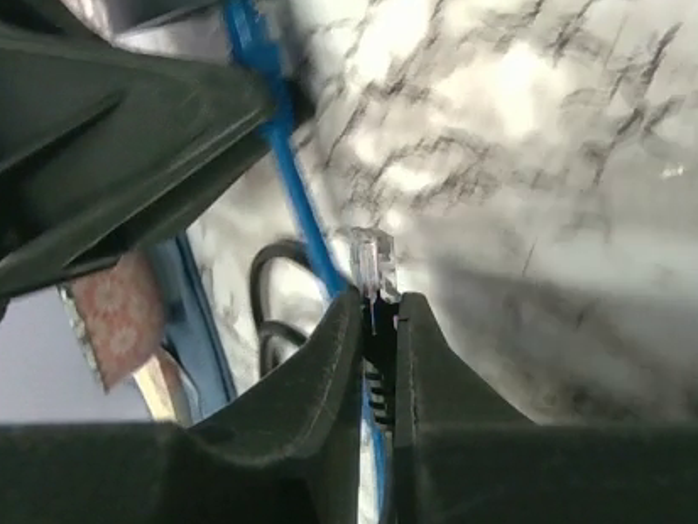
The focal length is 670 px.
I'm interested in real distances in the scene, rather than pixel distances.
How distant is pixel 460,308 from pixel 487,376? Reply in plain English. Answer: The actual distance between pixel 487,376 and pixel 460,308 is close to 0.7 inches.
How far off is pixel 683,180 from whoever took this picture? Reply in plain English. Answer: The range from the camera to pixel 683,180 is 3.5 inches.
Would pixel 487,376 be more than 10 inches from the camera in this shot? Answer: No
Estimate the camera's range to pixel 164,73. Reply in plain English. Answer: In this image, the depth of pixel 164,73 is roughly 6.3 inches.
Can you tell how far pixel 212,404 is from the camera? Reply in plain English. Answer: The z-distance from the camera to pixel 212,404 is 16.2 inches.
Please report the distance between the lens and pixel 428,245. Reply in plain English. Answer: In camera coordinates, pixel 428,245 has a depth of 6.1 inches.
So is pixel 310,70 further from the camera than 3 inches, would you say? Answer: Yes
